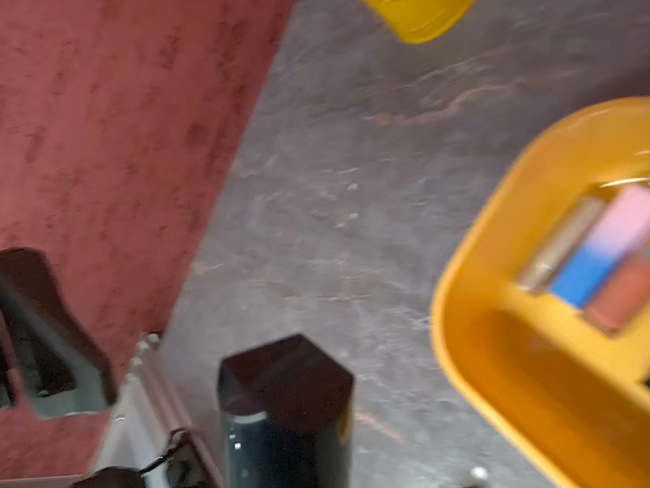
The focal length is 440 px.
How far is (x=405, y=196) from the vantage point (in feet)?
1.32

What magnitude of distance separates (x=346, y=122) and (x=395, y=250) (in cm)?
15.5

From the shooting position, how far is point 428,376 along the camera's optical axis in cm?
34.2

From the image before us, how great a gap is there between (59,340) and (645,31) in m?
0.36

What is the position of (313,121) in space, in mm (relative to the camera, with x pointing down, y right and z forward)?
(-127, -16, 518)

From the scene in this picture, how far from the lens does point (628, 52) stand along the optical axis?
310mm

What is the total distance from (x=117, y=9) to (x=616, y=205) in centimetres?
54.9

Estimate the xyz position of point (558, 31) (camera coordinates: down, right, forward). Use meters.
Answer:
(-0.139, 0.164, 0.346)

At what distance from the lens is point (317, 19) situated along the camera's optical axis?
1.832 ft

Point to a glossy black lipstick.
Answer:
(284, 452)

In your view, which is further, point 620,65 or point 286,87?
point 286,87

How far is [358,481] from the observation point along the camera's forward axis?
358mm

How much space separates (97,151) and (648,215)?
1.896ft

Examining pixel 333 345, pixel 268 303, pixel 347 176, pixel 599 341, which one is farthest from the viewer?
pixel 268 303

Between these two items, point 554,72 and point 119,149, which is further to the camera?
point 119,149

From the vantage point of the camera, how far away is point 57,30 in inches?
19.88

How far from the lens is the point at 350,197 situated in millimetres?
449

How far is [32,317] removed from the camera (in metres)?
0.15
